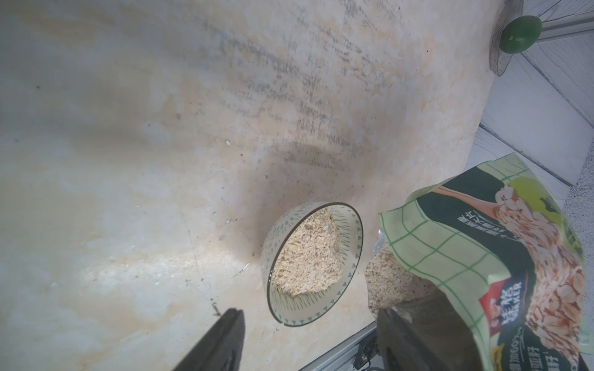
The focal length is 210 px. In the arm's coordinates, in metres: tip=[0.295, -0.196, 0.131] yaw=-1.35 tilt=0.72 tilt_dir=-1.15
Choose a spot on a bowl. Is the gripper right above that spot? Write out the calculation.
Bowl: pixel (298, 311)
Going straight down, the gripper lands at: (214, 221)
Offset right in the image ≈ 0.051 m
Offset up in the image ≈ -0.088 m
Image right, in the arm's axes = (cos(yaw), sin(yaw)) = (cos(-1.35), sin(-1.35)) = (0.219, -0.976)
Image up, in the arm's axes = (-sin(yaw), cos(yaw)) = (0.976, 0.219)
Move = offset right * image right + offset up * image up = 0.051 * (0.219, -0.976) + (-0.088) * (0.976, 0.219) = (-0.075, -0.069) m
Target = tip + move = (0.295, -0.196) + (-0.075, -0.069) = (0.220, -0.265) m
Distance to move = sqrt((-0.075)^2 + (-0.069)^2) = 0.102 m
Lined up (within 0.02 m)? 0.102 >= 0.02, so no
